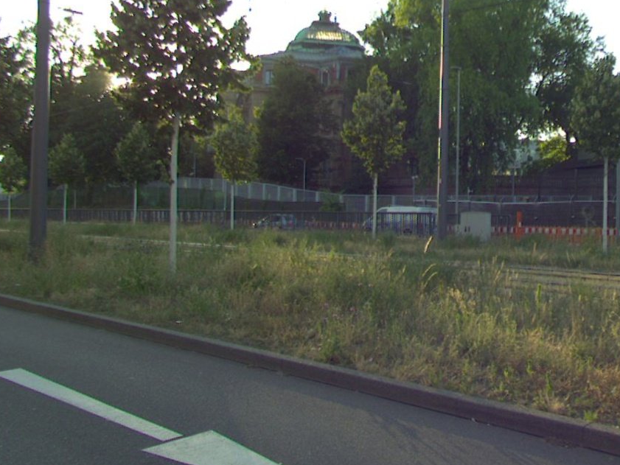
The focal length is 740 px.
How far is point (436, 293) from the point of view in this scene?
35.9 ft

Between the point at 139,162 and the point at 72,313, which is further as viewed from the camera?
the point at 139,162

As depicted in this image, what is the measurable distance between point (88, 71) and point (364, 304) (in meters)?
76.7

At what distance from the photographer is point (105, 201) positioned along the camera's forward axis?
274 feet

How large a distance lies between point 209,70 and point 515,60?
4959cm

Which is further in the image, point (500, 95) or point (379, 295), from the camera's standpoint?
point (500, 95)

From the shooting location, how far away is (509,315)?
846cm

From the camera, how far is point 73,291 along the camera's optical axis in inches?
482

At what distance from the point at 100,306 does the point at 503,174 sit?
166ft

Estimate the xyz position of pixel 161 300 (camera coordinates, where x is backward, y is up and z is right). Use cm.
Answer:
(-1075, -90, -202)

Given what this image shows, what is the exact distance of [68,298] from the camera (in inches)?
445

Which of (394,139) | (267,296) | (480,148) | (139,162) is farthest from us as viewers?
(480,148)

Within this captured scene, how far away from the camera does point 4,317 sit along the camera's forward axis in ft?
35.1

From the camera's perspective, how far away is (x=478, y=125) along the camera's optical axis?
54.8 meters

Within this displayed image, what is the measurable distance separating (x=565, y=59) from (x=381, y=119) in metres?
53.4

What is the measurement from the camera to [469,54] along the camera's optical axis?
5644cm

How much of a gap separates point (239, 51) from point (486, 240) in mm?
15305

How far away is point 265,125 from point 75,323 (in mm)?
67367

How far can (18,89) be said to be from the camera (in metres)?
21.6

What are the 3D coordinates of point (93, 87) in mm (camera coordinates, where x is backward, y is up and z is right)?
(-78238, 14494, -21579)

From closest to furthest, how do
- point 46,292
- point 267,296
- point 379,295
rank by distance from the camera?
point 379,295
point 267,296
point 46,292

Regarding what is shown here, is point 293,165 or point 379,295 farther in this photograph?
point 293,165

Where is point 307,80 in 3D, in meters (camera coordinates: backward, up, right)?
(-79.19, 15.92, -0.10)
